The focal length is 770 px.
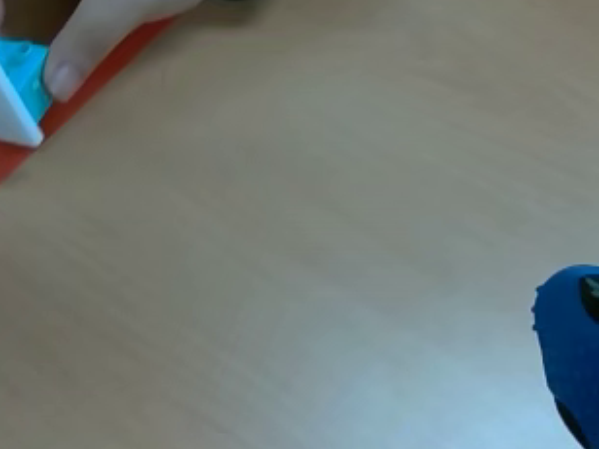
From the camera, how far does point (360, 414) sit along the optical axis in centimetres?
30.1

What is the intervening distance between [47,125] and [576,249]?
25.3 cm

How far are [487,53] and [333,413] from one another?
22.1 cm

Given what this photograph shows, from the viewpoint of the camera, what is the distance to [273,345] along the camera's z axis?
1.027 feet

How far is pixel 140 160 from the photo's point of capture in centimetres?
35.2

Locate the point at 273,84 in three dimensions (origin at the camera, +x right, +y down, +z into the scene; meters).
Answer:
(-0.013, -0.070, 0.386)

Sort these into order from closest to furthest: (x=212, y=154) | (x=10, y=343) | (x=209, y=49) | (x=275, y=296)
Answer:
(x=10, y=343)
(x=275, y=296)
(x=212, y=154)
(x=209, y=49)

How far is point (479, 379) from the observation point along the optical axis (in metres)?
0.316

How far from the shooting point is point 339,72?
395mm

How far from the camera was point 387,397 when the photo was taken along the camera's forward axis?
0.307 m

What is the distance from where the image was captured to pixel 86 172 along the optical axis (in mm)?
344

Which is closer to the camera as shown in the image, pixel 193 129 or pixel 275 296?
pixel 275 296

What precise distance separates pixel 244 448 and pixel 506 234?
158 mm

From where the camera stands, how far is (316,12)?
0.416 meters

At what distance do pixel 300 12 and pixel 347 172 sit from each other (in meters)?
0.104

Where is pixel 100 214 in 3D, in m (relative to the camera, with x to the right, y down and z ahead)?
(-0.087, -0.004, 0.334)

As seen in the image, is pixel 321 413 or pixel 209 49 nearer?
pixel 321 413

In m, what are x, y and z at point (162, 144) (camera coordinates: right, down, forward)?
(-0.064, -0.037, 0.358)

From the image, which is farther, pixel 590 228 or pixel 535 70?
pixel 535 70

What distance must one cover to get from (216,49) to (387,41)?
9.1 centimetres

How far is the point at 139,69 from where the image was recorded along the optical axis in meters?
0.379

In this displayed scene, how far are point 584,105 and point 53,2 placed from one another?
280mm

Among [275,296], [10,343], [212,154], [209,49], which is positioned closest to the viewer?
[10,343]
